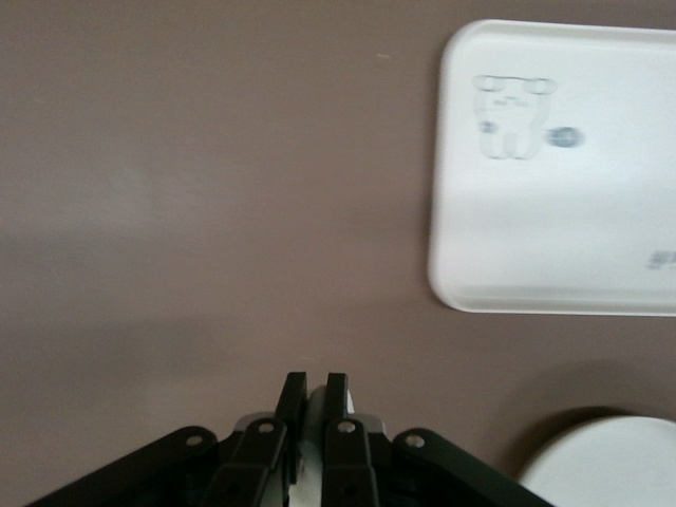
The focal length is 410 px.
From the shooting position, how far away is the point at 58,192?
0.305 m

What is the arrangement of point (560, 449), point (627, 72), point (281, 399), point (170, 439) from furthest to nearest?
point (560, 449)
point (627, 72)
point (281, 399)
point (170, 439)

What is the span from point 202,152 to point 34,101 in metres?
0.124

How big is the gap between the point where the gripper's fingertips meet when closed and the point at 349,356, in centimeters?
17.2

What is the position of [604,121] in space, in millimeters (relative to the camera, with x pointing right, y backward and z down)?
(209, -321, -108)

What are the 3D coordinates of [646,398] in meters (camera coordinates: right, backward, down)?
(0.269, -0.357, 0.124)

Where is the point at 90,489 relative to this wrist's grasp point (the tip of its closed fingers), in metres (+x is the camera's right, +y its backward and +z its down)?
(-0.047, 0.072, -0.010)

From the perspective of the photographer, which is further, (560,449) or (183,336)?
(560,449)

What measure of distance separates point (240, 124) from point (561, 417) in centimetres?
36.3

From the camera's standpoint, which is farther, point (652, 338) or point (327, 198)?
point (652, 338)

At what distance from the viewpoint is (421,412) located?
345 mm

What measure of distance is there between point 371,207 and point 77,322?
24.7 centimetres

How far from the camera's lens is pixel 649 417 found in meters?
0.341

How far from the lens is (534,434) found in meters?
0.354

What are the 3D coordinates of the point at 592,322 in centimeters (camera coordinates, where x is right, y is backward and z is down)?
(21.3, -34.5, 5.5)

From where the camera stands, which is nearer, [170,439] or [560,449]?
[170,439]

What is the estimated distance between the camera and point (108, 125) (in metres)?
0.302

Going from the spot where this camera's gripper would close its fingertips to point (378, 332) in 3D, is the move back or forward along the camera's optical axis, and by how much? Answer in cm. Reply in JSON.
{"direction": "forward", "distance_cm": 17.0}

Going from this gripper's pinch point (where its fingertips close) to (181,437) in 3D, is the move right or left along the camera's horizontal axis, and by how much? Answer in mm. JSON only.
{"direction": "left", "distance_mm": 33}

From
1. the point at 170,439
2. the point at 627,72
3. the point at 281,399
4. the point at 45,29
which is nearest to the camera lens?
the point at 170,439

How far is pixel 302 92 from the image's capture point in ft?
1.010

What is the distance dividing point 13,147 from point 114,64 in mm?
97

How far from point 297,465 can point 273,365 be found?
0.206m

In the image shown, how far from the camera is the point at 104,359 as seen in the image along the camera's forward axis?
0.322 metres

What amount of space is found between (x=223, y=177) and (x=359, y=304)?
0.145 metres

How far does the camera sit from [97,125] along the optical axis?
0.988ft

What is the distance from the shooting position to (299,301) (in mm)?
327
